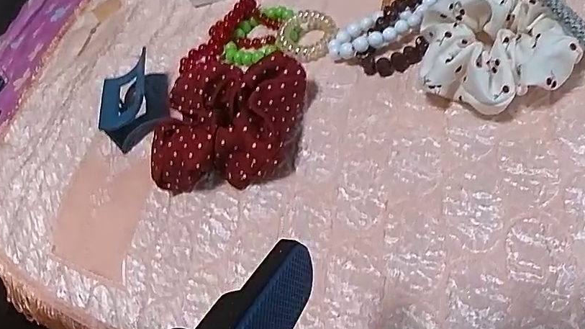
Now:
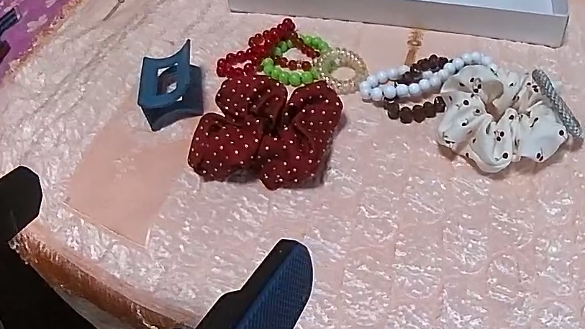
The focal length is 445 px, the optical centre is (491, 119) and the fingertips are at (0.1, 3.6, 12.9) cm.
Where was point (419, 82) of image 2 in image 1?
[394, 25]
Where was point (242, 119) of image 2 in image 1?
[197, 116]
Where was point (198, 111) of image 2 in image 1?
[164, 119]
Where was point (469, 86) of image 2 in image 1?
[450, 14]
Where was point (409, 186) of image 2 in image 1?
[394, 152]
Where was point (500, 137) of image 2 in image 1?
[496, 67]
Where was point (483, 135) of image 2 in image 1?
[475, 69]
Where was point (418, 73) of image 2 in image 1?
[393, 15]
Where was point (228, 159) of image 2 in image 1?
[184, 165]
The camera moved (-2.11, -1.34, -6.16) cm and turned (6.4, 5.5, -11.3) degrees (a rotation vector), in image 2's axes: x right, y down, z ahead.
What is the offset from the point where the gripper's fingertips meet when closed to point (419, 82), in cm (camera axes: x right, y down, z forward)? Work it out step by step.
Same point in image 1: (394, 25)
Lens distortion: small
Without the rotation = (394, 25) rotated by (-6.4, -5.5, 11.3) degrees = (367, 53)
Shift in x = 367 - 419 = -52 px
Pixels from centre = 367 - 491 = -124 px
Depth = (focal length × move right - pixels from centre × move ahead) / shift = (445 × (-2.11) - (-124) × (-6.16)) / (-52) = (-938.95 - 763.84) / (-52) = -1702.79 / (-52) = 32.7 cm
Right of the camera = (x - centre x) × depth / focal length = (419 - 491) × 32.7 / 445 = -5.3 cm
Down from the camera = (y - centre y) × depth / focal length = (82 - 119) × 32.7 / 445 = -2.7 cm
From the fingertips = (right, down, depth) - fingertips = (-5.3, -2.7, 32.7) - (0.1, 3.6, 12.9) = (-5.4, -6.3, 19.8) cm
Would the fingertips close on that exact spot? no
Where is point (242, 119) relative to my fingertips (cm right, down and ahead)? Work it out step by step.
Same point in image 1: (197, 116)
Lens distortion: too large to triangulate
Depth ≈ 25.6 cm
Right of the camera ≈ -16.1 cm
Down from the camera ≈ 0.0 cm
From the fingertips = (right, down, depth) - fingertips = (-16.1, 0.0, 25.6) - (0.1, 3.6, 12.9) = (-16.2, -3.6, 12.7) cm
Would the fingertips close on that exact spot? no
